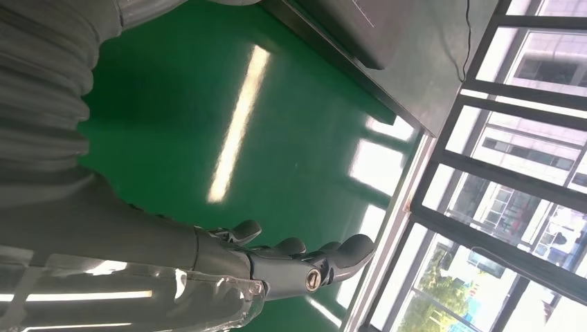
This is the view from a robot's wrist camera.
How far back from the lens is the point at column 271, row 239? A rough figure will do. 0.38 meters
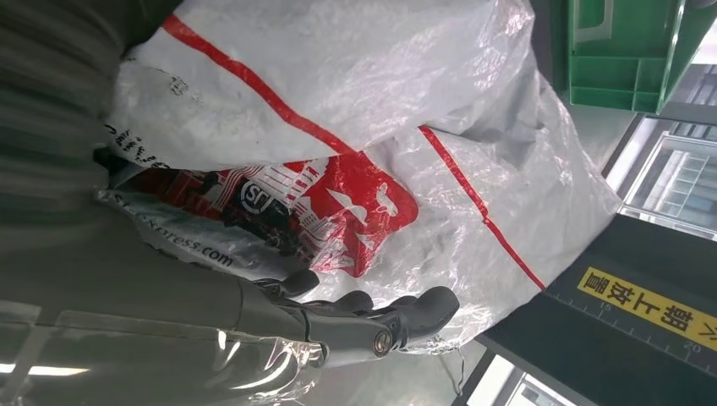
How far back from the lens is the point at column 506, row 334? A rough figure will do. 0.28 meters
